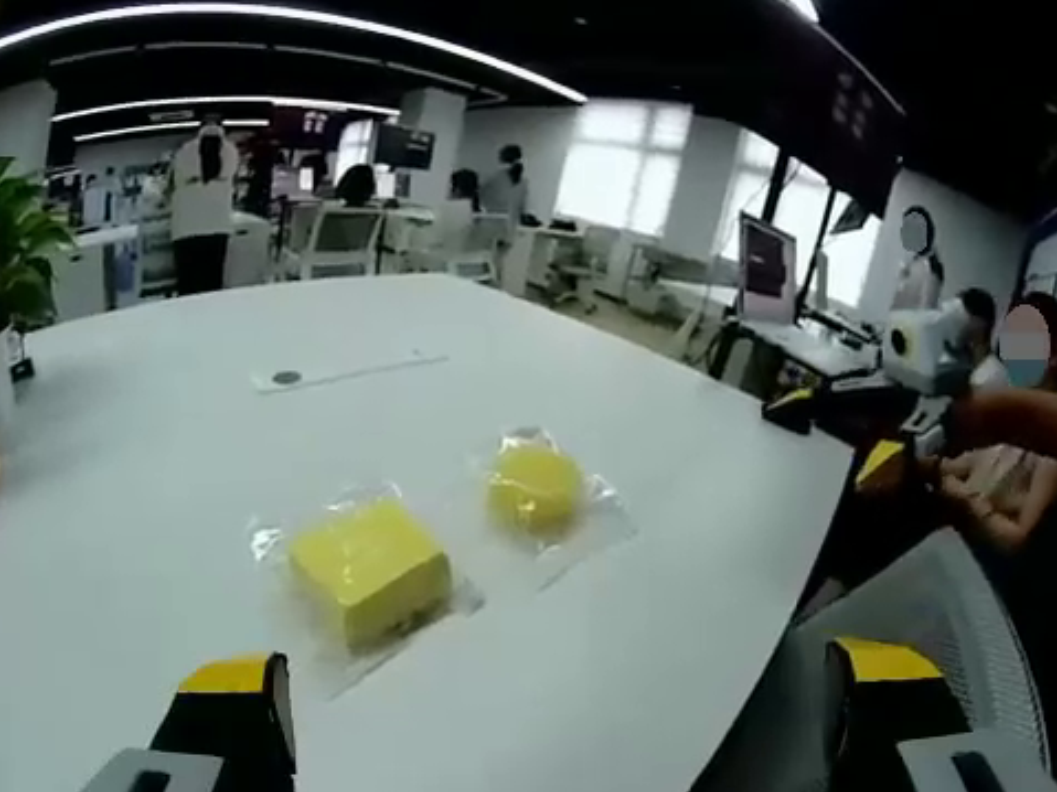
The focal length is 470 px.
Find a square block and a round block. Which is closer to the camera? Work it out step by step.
Square block: pixel (369, 568), depth ≈ 25.1 cm
Round block: pixel (535, 488), depth ≈ 36.7 cm
Compare the depths: 25.1 < 36.7
Closer to the camera: square block
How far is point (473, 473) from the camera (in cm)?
43.6
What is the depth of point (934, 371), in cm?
27.2
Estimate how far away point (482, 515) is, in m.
0.384
